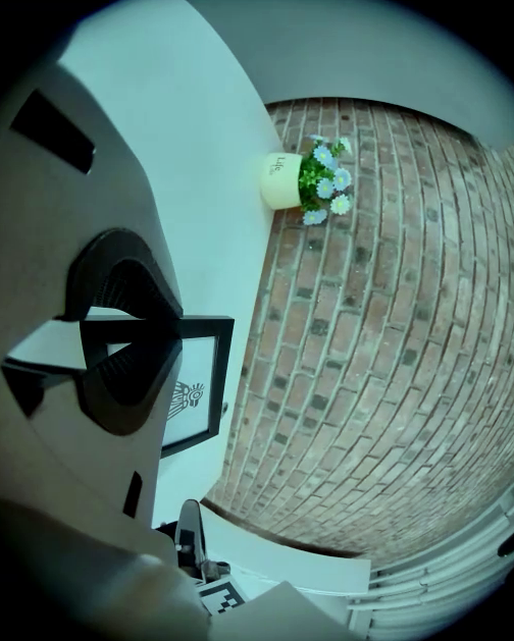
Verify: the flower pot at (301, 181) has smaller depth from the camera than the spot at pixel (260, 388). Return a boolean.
True
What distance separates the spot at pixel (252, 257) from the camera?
12.6 in or so.
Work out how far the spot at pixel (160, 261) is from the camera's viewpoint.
Somewhere near 2.7 in.
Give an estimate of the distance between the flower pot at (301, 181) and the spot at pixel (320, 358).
approx 14.8 in
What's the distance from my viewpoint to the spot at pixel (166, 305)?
About 3.4 in.
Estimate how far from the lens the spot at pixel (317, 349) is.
14.0 in, roughly.
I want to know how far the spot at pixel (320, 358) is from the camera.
13.9 in.
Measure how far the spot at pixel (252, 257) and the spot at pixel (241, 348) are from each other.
8.6 in
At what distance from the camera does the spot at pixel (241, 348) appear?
15.3 in, roughly.
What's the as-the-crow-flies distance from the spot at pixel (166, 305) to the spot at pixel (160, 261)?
Somewhere around 1.1 in.
